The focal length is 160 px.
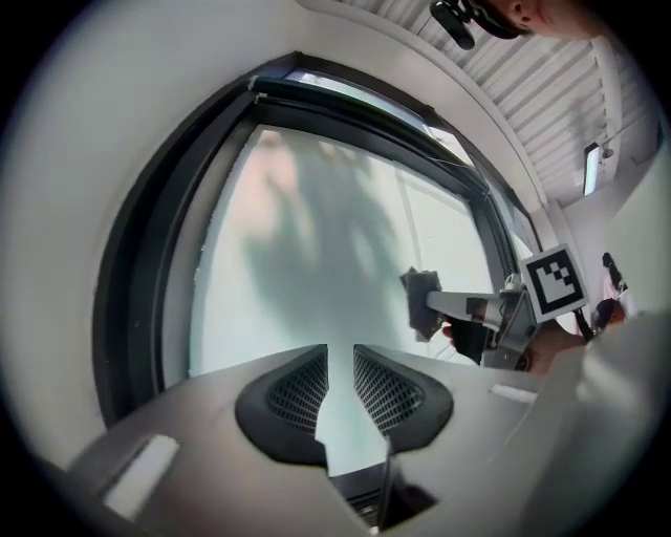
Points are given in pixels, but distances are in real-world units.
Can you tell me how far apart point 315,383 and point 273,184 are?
0.309m

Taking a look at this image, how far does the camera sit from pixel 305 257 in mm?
247

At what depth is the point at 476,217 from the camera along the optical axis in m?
0.511

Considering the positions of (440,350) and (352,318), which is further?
(440,350)

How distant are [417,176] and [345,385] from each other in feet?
1.926

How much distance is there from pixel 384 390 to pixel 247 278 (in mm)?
212

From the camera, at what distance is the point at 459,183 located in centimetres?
43.6

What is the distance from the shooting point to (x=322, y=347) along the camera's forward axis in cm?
10.1

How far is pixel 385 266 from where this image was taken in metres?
0.294

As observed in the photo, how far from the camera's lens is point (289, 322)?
21.2 cm

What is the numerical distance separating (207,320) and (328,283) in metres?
0.185

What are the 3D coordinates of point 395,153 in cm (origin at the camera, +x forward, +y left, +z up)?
(38.8, -17.0, 33.1)

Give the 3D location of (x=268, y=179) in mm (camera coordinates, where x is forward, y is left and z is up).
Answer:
(264, 129, 165)

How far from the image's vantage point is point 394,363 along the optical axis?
7.6 centimetres

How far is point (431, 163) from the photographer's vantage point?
1.231ft

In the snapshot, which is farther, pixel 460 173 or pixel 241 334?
pixel 460 173

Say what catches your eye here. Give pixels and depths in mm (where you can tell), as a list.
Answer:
- glass (304,261)
- cloth (421,304): 201 mm

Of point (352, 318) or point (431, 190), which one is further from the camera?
point (431, 190)
